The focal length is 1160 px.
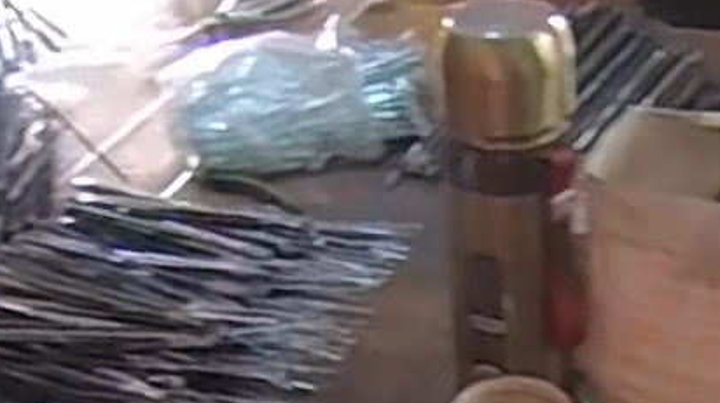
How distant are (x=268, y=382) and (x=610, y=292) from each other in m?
0.213

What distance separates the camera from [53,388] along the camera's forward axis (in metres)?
0.698

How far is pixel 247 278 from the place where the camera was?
2.437 feet

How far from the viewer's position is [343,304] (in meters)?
0.737

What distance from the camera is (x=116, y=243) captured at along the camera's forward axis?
806 millimetres

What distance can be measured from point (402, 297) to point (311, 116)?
0.739 ft

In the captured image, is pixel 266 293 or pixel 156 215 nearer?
pixel 266 293

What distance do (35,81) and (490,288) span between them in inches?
26.90

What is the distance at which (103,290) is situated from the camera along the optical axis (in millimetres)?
732

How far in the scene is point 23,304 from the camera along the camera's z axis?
749 millimetres

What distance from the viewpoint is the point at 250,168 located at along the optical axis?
0.899 m

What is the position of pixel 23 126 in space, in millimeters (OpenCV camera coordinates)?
(-279, -62, 959)

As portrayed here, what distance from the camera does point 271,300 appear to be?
72.6 centimetres

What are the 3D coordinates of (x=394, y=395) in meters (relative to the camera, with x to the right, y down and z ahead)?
(0.020, 0.116, 0.686)

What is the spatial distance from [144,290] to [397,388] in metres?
0.172

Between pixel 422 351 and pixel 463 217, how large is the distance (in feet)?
0.507

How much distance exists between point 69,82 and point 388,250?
48.3cm

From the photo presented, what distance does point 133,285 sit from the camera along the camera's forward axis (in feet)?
2.410

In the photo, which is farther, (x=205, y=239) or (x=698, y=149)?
(x=205, y=239)

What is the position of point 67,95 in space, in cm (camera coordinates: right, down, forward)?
(-28.4, -10.3, 112.7)

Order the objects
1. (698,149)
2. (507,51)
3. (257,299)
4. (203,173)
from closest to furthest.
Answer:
(507,51), (698,149), (257,299), (203,173)

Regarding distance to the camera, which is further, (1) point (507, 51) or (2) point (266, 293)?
(2) point (266, 293)

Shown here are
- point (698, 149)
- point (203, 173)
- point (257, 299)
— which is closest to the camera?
point (698, 149)
